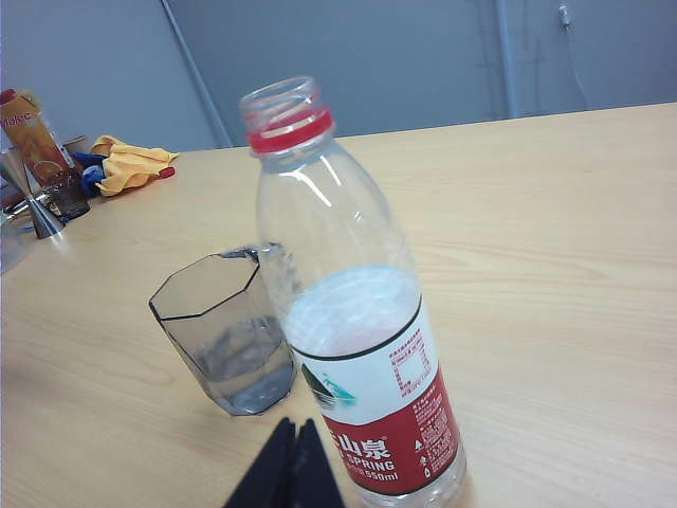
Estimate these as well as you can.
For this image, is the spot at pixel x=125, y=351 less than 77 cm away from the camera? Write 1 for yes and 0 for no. 1
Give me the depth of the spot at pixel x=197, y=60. 249.1 cm.
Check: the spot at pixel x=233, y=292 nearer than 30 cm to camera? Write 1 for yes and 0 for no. 0
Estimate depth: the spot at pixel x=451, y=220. 51.6 cm.
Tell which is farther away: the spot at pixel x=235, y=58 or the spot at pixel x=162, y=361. The spot at pixel x=235, y=58.
